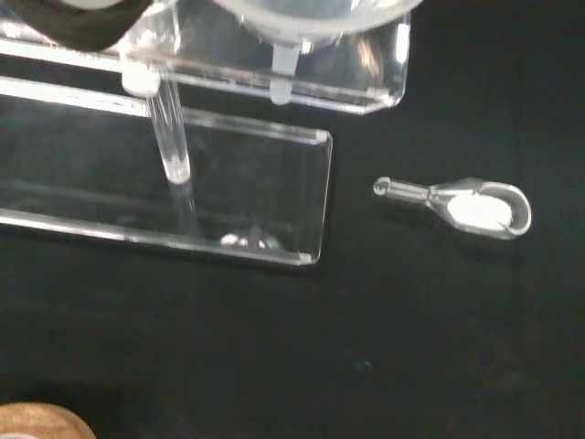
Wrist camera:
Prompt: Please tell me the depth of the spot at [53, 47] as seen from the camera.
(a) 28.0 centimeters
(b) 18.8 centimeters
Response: b

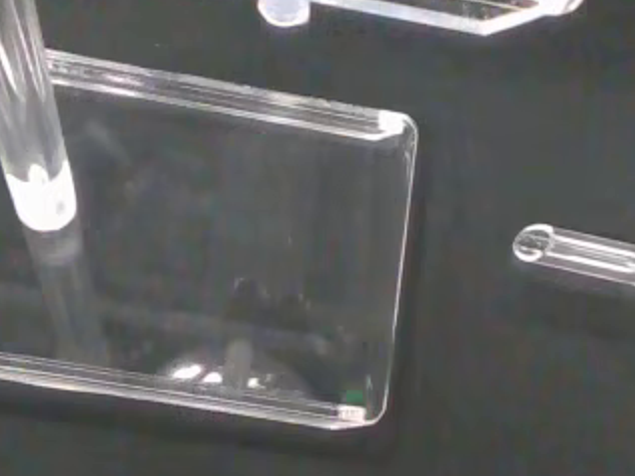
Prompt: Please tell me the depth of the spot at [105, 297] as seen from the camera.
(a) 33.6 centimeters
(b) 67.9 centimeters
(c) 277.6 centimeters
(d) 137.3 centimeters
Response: a

